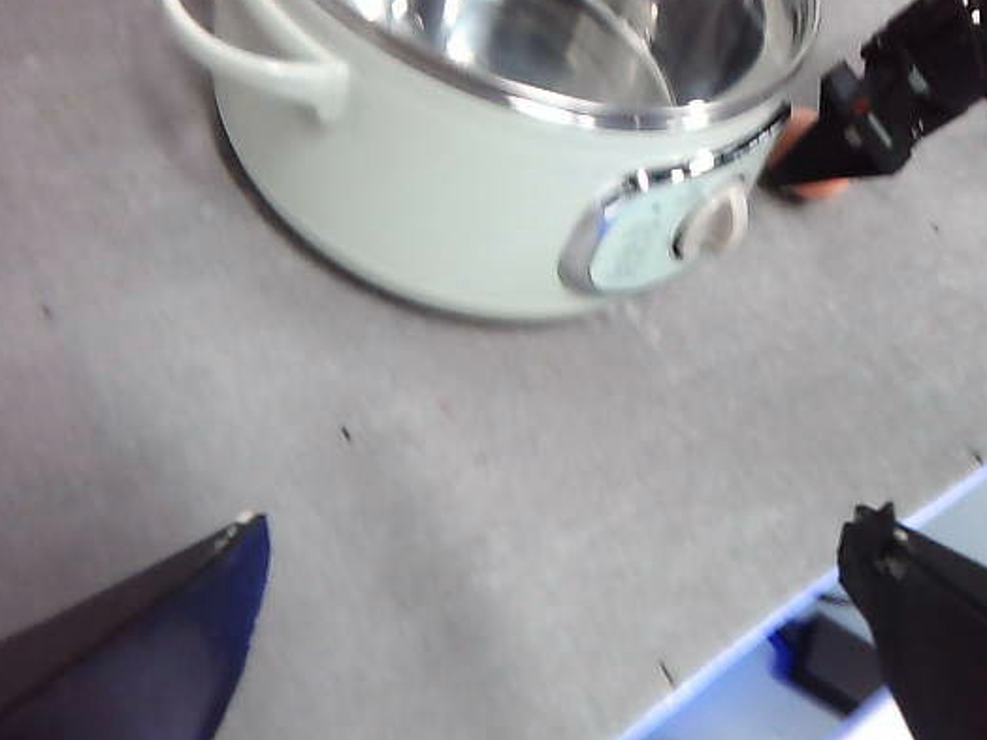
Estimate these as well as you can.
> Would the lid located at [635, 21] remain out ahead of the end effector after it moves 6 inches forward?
Yes.
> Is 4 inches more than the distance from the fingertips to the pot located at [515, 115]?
No.
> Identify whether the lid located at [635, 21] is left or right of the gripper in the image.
Right.
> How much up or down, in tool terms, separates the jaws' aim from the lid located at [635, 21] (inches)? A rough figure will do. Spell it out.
Three inches up.
